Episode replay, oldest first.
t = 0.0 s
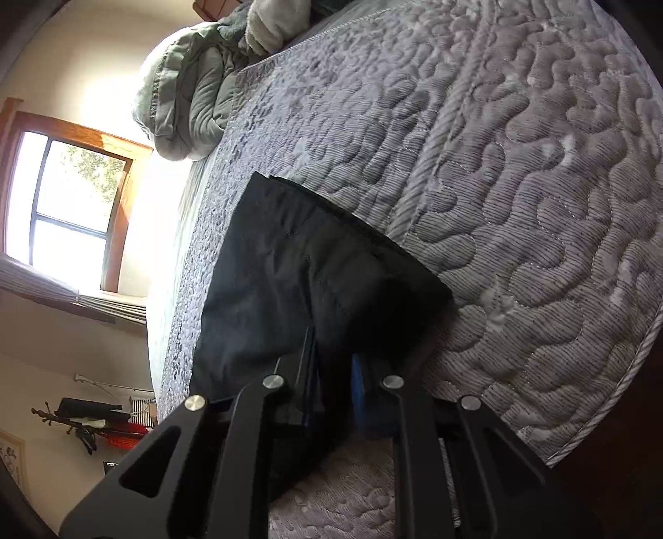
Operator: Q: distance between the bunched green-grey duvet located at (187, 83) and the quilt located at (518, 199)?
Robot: 99 cm
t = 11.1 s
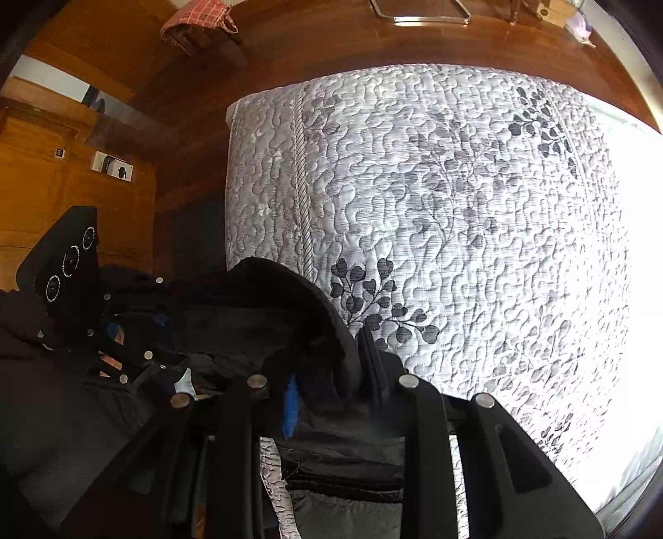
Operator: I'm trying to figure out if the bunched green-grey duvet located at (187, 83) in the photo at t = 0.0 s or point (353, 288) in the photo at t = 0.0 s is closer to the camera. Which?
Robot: point (353, 288) in the photo at t = 0.0 s
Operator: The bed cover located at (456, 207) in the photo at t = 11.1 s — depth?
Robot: 30 cm
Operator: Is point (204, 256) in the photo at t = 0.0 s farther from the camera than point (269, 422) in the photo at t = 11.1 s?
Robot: yes
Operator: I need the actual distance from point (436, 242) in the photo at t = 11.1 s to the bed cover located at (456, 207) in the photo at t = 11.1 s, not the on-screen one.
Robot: 6 cm
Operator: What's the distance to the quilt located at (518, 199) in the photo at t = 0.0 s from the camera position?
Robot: 9 cm
